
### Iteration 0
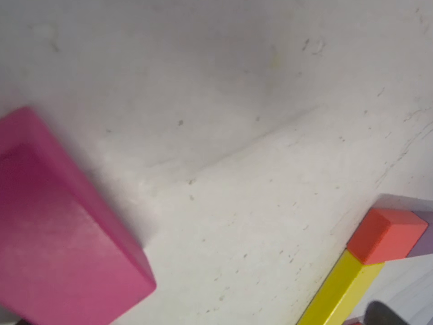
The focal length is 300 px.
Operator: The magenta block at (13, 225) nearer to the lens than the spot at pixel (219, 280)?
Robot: yes
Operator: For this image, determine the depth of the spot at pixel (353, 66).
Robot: 4.4 in

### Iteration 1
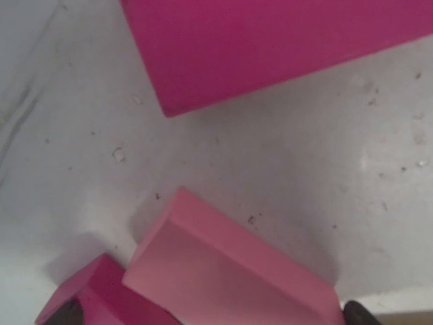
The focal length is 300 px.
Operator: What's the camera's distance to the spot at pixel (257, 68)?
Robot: 2.4 in
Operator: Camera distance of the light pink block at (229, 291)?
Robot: 3.6 in
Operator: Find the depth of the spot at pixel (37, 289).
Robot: 4.6 in

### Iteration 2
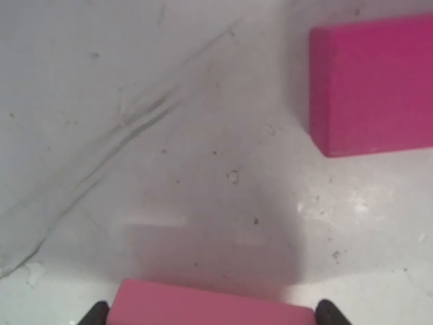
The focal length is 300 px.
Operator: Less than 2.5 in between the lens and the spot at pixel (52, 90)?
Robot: no
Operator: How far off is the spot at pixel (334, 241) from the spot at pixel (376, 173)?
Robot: 1.0 in

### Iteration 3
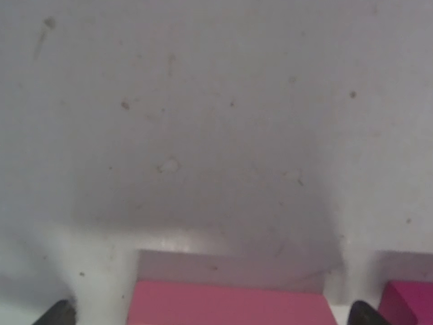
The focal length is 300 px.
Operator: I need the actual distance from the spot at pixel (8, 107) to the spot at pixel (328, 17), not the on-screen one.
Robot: 3.2 in
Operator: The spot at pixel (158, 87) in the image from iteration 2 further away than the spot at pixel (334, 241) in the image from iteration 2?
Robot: no
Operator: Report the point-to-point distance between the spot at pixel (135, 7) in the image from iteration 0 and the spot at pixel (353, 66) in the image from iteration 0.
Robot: 3.2 in
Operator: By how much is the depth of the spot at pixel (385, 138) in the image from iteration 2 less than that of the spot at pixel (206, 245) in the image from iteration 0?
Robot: 1.9 in
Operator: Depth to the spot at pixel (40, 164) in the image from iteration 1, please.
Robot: 3.6 in
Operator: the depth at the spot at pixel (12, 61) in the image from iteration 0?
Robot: 2.4 in
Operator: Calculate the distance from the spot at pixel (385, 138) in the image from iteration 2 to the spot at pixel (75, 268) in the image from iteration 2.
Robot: 4.0 in
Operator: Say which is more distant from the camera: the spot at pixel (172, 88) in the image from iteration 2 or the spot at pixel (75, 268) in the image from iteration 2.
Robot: the spot at pixel (75, 268) in the image from iteration 2
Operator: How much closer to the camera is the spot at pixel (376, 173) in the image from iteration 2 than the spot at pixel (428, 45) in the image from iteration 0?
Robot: 1.5 in
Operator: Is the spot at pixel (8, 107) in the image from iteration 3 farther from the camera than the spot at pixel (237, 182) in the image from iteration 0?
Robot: no
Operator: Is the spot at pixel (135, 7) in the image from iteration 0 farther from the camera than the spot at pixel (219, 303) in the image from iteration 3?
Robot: no
